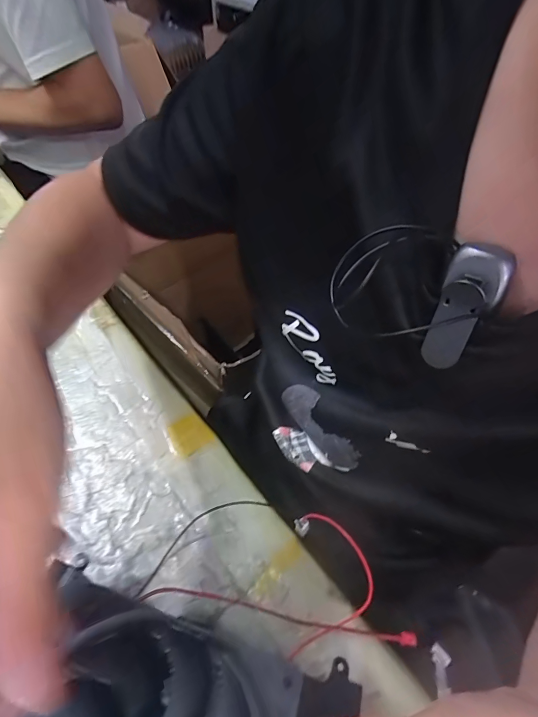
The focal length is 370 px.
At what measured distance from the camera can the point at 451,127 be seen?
0.163 meters

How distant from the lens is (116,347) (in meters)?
0.386

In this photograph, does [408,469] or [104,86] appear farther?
[104,86]

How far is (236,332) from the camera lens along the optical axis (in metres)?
1.294

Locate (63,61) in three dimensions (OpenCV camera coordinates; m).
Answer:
(-0.317, -0.459, 0.568)

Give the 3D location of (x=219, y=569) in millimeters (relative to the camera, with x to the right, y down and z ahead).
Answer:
(-36, 154, 269)

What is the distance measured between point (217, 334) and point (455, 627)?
3.256 feet

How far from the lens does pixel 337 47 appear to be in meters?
0.189

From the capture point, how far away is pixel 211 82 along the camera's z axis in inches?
9.32

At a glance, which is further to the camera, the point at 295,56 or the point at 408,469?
the point at 408,469

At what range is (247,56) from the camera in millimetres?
217

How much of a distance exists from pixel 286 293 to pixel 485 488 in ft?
0.587

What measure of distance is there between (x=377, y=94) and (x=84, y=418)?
1.077 feet

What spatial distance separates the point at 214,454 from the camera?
32.0 cm

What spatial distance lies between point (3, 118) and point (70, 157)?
12.2 centimetres

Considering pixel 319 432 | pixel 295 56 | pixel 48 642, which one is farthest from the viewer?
pixel 319 432

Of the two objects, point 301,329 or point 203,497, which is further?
point 203,497

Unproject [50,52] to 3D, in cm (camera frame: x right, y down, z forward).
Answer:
(-32.1, -45.0, 54.0)

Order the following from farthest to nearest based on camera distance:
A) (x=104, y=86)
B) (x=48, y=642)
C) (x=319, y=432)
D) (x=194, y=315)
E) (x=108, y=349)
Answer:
1. (x=194, y=315)
2. (x=104, y=86)
3. (x=108, y=349)
4. (x=319, y=432)
5. (x=48, y=642)

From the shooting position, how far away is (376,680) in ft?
0.775

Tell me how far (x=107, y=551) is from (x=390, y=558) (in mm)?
245

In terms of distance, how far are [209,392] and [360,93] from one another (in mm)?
594

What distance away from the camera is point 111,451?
317mm
